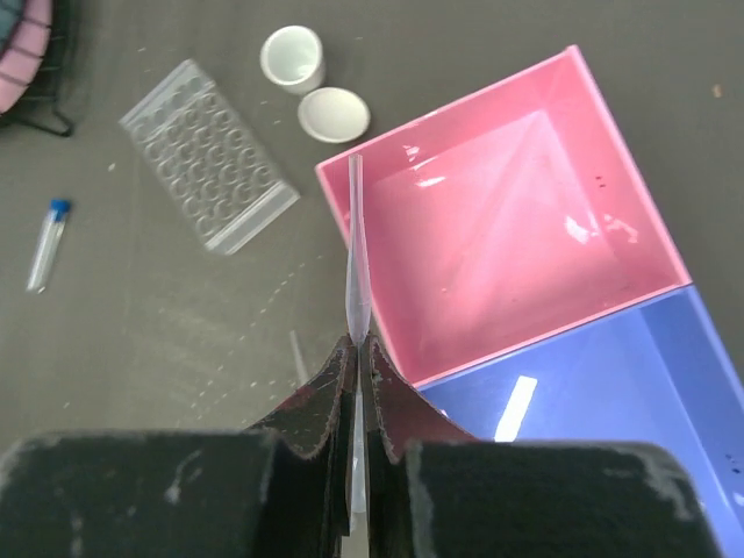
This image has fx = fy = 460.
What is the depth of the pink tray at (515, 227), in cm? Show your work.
Actual size ≈ 17.0 cm
Edges: (443, 107), (549, 335)
Size in pixels = √((549 - 443)² + (335 - 107)²) = 251 px
Distance from the camera = focal length · actual size / size in pixels = 460 · 17.0 / 251 = 31.2 cm
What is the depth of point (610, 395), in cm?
31.2
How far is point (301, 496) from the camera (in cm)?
4.4
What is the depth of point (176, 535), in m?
0.030
